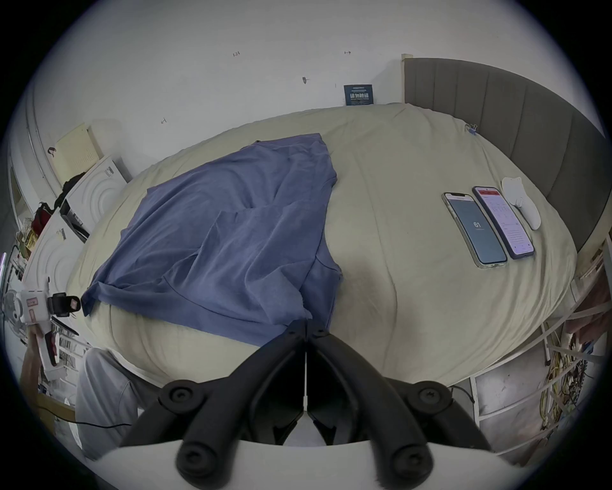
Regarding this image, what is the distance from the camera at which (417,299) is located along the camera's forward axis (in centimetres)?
16.3

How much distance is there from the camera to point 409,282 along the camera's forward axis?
0.175m

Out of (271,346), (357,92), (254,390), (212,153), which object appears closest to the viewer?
(254,390)

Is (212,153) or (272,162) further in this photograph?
(212,153)

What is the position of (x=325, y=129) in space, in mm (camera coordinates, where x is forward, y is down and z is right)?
(481, -353, 58)

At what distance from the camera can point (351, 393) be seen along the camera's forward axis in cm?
4.8

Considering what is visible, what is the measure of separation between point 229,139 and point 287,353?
0.847 m

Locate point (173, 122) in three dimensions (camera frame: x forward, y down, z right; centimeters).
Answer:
(82.0, -84.1, -90.5)

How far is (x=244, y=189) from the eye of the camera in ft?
1.066

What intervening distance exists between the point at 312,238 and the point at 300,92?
106.4 cm

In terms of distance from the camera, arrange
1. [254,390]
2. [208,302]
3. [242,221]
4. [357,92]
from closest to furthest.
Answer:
[254,390] → [208,302] → [242,221] → [357,92]

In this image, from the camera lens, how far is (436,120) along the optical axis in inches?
17.09

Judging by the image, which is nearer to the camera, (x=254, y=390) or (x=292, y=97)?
(x=254, y=390)

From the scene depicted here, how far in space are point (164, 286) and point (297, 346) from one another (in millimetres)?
242

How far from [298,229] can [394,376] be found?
195mm

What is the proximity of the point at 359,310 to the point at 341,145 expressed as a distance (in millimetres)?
375

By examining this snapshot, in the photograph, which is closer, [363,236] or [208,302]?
[208,302]

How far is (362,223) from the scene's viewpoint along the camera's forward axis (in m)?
0.236

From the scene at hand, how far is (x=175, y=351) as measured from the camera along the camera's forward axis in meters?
0.168

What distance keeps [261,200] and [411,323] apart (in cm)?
27.9

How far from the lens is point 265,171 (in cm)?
35.2

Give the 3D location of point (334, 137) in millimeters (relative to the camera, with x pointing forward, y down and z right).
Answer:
(428, -292, 77)

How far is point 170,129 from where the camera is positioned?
0.851m
